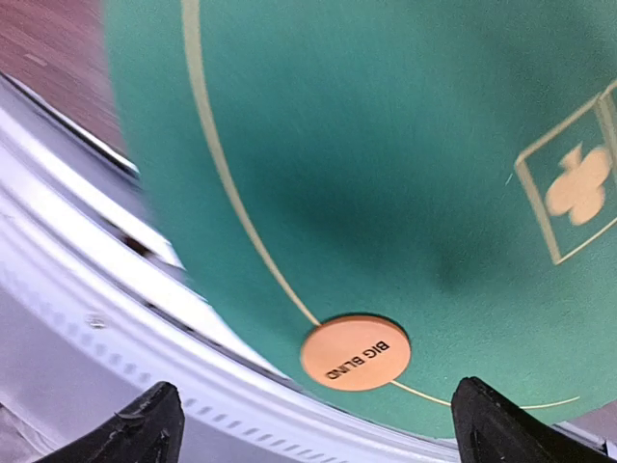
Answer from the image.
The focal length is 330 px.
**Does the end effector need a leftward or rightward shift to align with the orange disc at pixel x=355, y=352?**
Right, no doubt.

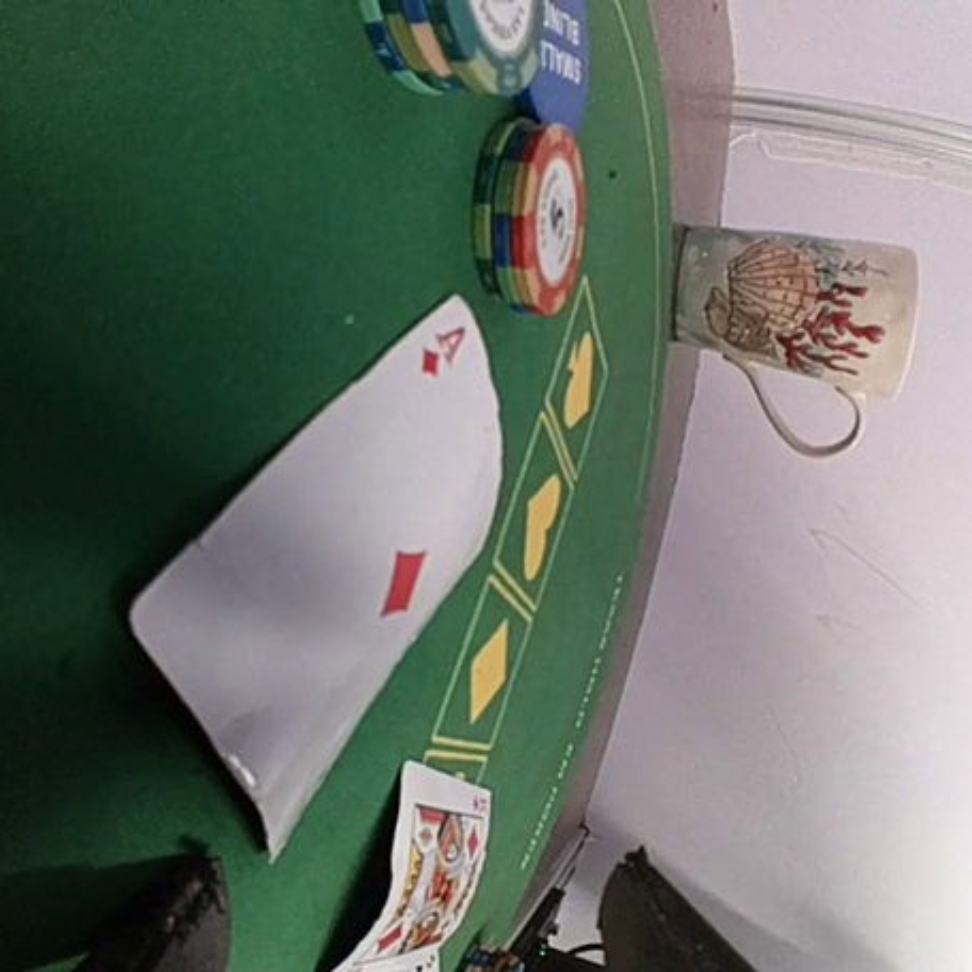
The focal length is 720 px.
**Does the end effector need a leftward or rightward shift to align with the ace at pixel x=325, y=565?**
Left, no doubt.

